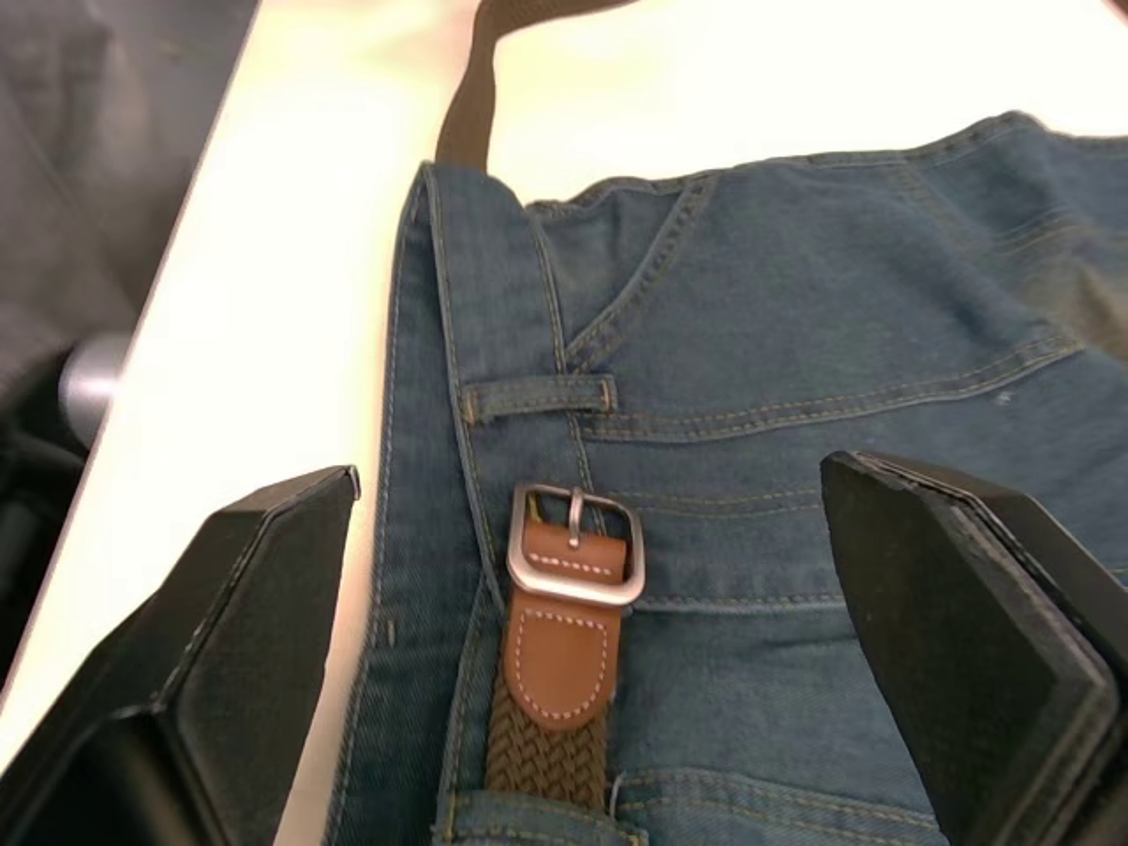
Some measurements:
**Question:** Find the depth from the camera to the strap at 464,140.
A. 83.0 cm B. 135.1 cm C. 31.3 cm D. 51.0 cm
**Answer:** C

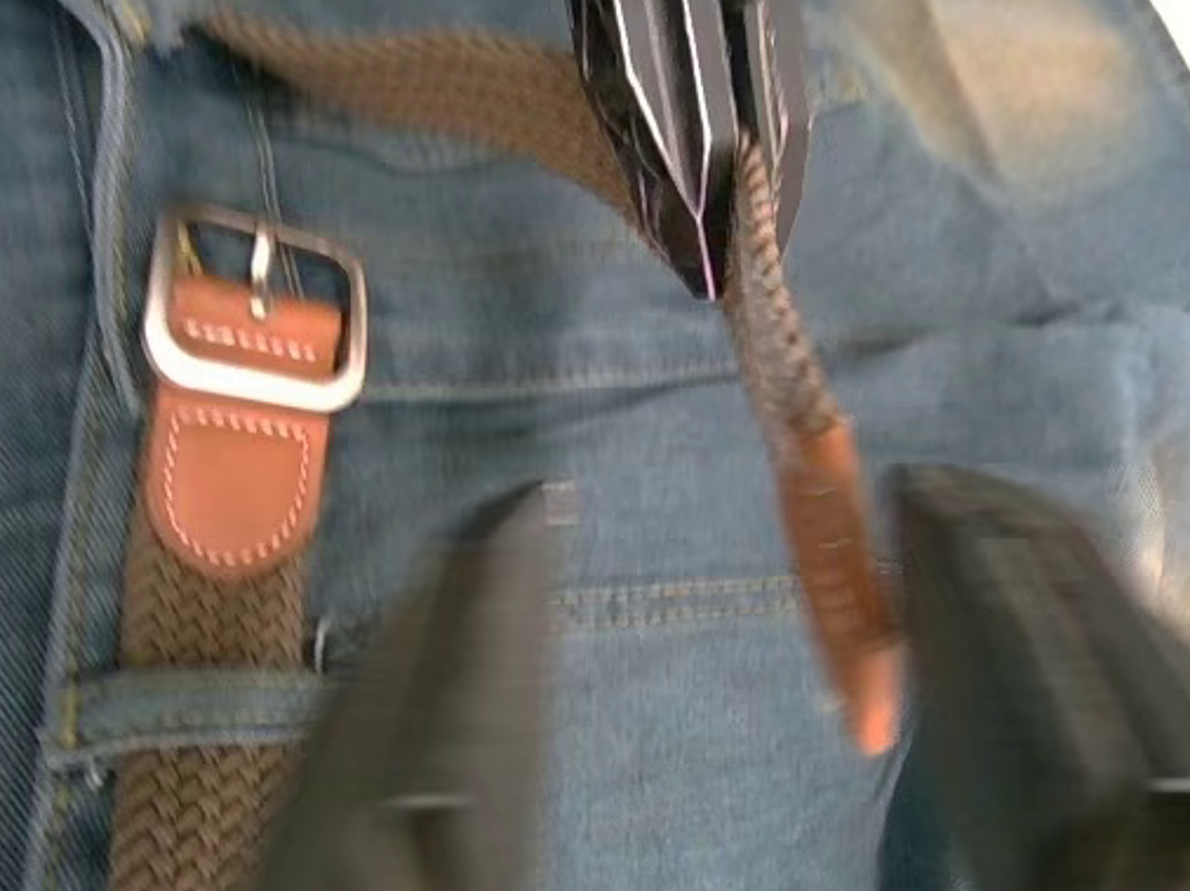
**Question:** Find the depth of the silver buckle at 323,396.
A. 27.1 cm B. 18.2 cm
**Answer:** B

